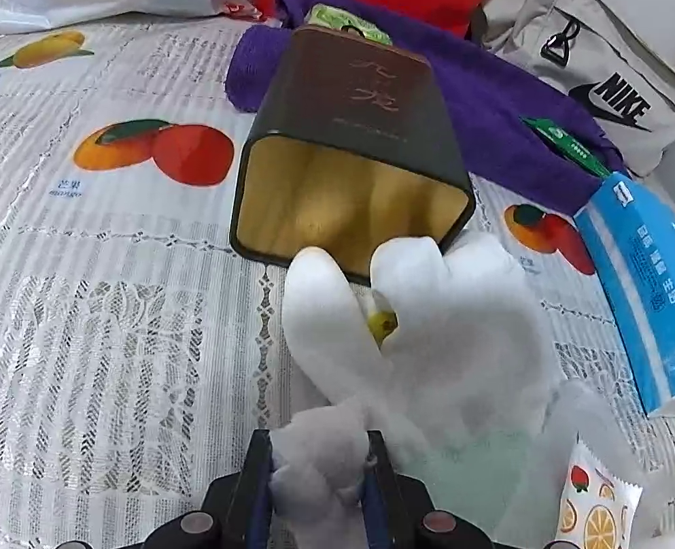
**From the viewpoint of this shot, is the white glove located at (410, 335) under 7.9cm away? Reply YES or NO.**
NO.

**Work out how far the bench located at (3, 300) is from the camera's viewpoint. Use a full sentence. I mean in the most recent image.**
In camera coordinates, the bench located at (3, 300) has a depth of 12.2cm.

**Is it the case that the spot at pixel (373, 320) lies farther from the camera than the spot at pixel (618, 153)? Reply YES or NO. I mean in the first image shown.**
NO.

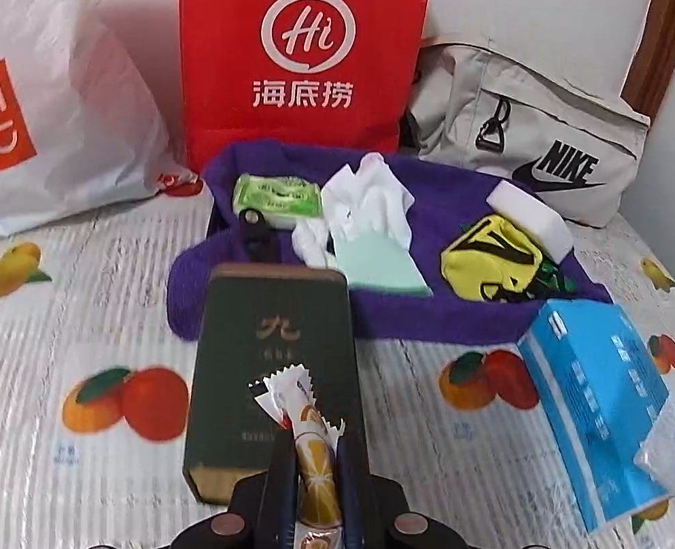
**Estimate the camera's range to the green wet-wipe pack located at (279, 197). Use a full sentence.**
The camera is separated from the green wet-wipe pack located at (279, 197) by 34.6cm.

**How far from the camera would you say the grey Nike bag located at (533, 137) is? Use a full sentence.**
From the lens, the grey Nike bag located at (533, 137) is about 41.5cm away.

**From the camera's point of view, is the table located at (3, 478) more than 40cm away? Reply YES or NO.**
NO.

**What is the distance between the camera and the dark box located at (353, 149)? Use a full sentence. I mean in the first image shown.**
From the lens, the dark box located at (353, 149) is about 12.7cm away.

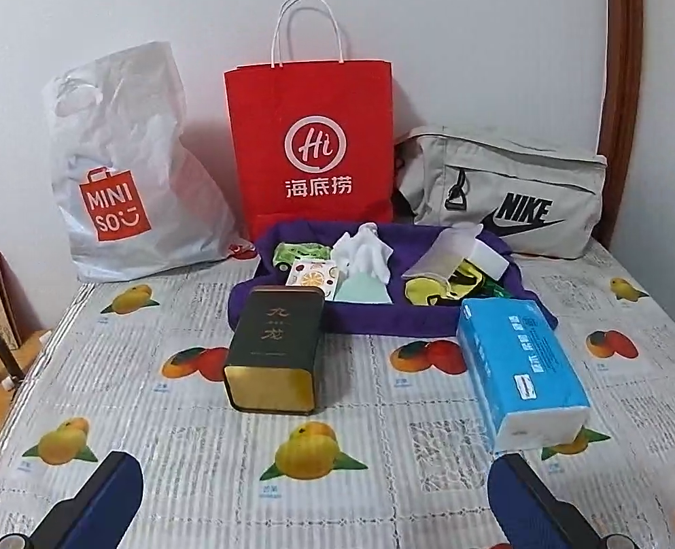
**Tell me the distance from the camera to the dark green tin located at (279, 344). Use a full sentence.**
From the viewpoint of this photo, the dark green tin located at (279, 344) is 35.7cm away.

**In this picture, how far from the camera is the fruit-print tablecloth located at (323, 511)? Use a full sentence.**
The z-distance from the camera to the fruit-print tablecloth located at (323, 511) is 28.2cm.

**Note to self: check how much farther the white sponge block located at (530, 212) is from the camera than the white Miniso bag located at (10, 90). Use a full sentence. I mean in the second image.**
The extra depth of the white sponge block located at (530, 212) over the white Miniso bag located at (10, 90) is 13.5cm.

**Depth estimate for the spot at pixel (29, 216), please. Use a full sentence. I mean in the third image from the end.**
Measured from the camera, the spot at pixel (29, 216) is 14.7cm away.

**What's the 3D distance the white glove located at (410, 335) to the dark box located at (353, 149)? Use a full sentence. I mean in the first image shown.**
distance from the white glove located at (410, 335) to the dark box located at (353, 149) is roughly 6.2cm

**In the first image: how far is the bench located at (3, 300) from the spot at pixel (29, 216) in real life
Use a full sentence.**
In the real scene, the spot at pixel (29, 216) and the bench located at (3, 300) are separated by 4.5cm, point to point.

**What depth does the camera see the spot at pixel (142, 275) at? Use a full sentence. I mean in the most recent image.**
By my estimate, the spot at pixel (142, 275) is 56.8cm from the camera.

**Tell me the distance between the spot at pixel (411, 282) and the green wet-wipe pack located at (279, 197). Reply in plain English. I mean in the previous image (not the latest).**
Straight-line distance, the spot at pixel (411, 282) to the green wet-wipe pack located at (279, 197): 13.0cm.

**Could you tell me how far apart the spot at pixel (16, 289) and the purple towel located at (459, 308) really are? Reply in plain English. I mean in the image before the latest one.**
Straight-line distance, the spot at pixel (16, 289) to the purple towel located at (459, 308): 34.2cm.

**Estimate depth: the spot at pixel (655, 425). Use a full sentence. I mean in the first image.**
The distance from the camera to the spot at pixel (655, 425) is 18.5cm.

